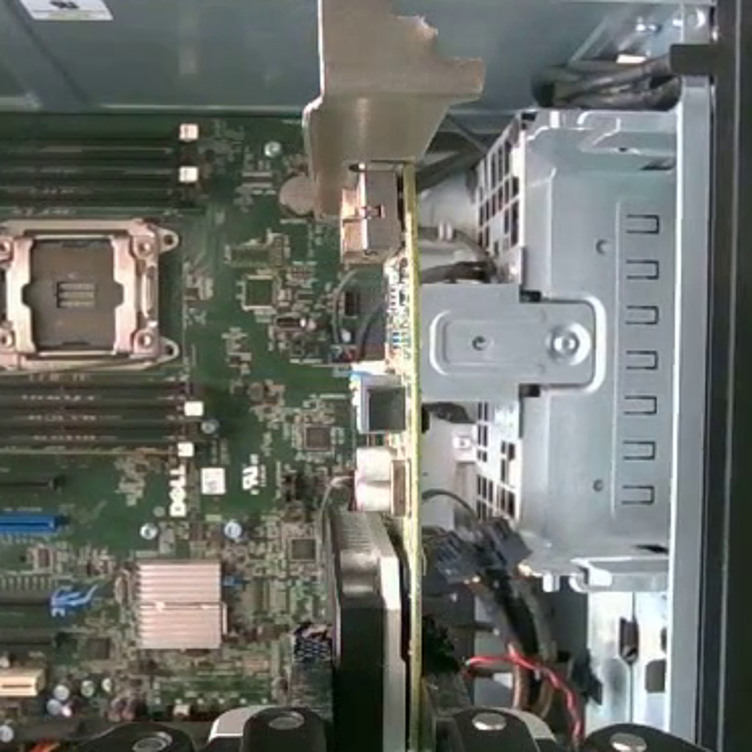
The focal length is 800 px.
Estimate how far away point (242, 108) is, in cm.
39.7
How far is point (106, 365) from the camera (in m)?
0.40
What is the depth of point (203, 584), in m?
0.41
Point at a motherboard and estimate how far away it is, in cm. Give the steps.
Location: (59, 347)
Opposite edges: (52, 118), (52, 718)
Size in the image = 718 - 118 = 600 px
Actual size: about 30.4 cm
Distance = focal length * actual size / size in the image = 800 * 30.4 / 600 = 40.5 cm
